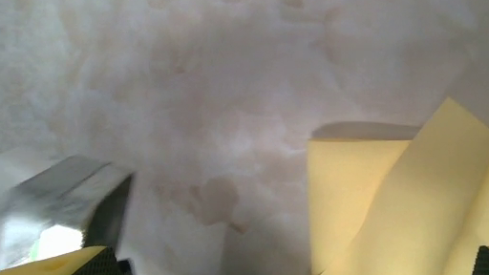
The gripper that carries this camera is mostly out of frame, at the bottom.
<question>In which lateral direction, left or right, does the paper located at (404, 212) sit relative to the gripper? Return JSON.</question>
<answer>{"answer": "right"}</answer>
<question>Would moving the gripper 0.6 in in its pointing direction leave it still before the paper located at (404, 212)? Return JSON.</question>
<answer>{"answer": true}</answer>
